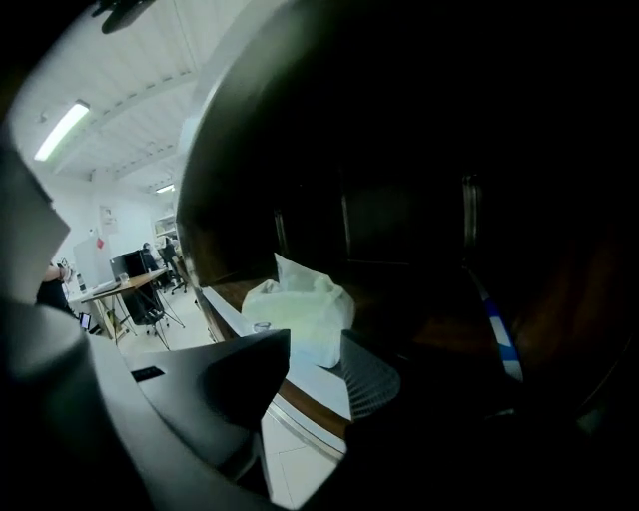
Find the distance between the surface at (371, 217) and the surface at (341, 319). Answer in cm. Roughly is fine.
36 cm

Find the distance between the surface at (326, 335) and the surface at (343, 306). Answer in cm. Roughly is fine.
3 cm

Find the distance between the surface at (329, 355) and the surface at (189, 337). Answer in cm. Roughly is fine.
193 cm

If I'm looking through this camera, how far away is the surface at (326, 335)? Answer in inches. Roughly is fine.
5 in

